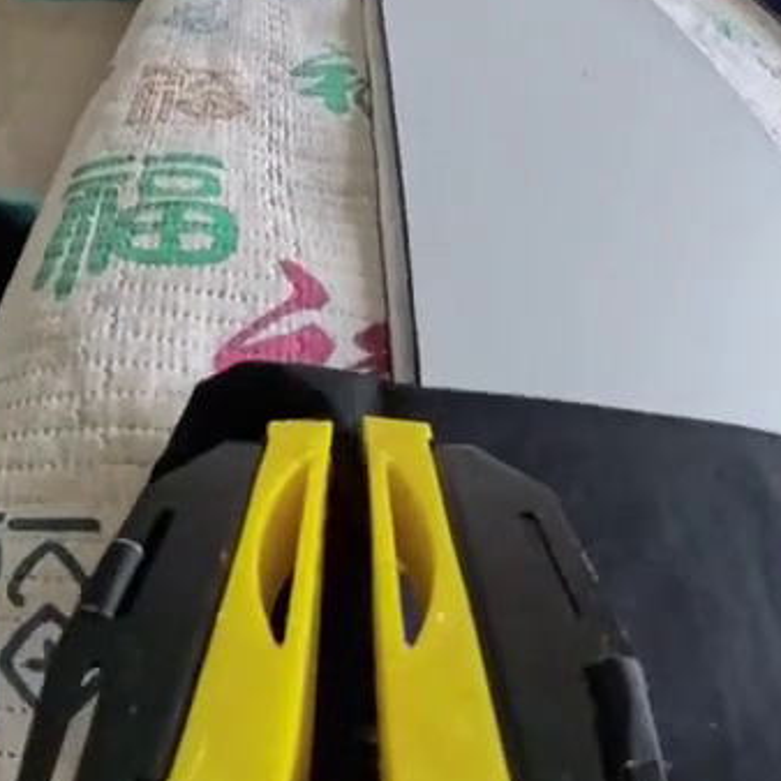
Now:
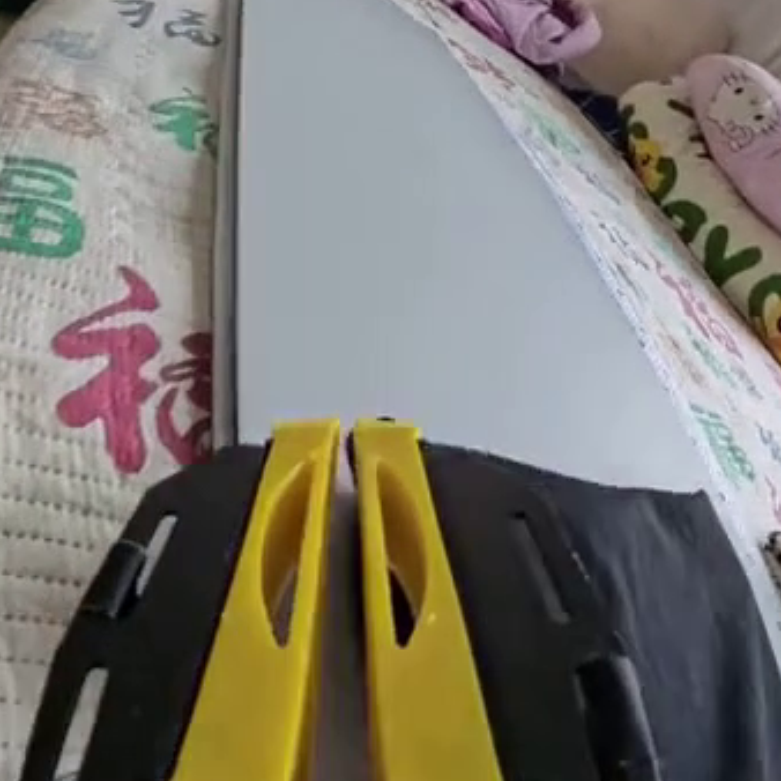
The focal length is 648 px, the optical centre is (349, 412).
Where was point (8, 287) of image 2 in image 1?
[161, 306]
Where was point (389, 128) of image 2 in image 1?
[554, 50]
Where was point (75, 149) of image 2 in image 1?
[217, 134]
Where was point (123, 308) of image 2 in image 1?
[289, 309]
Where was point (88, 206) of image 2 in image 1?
[239, 198]
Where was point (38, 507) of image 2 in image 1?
hidden
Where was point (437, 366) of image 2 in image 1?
[642, 326]
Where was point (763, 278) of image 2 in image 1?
out of view
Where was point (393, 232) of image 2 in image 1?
[576, 171]
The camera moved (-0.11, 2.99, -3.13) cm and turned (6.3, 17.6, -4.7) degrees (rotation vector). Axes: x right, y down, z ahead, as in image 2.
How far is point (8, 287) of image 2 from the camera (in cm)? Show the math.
Same point in image 1: (161, 306)
Lens distortion: too large to triangulate
Depth ≈ 27.3 cm
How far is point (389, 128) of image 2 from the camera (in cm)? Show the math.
Same point in image 1: (554, 50)
Lens distortion: too large to triangulate
Depth ≈ 64.7 cm
